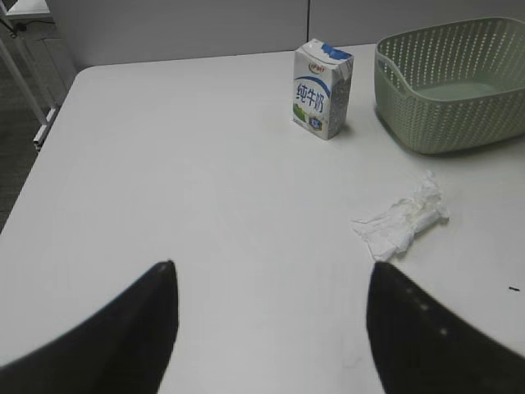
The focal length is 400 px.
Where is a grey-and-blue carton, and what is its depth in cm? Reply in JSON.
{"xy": [323, 91], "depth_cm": 46.6}
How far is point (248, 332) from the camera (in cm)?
33.9
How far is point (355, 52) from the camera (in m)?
0.656
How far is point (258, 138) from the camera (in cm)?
51.4
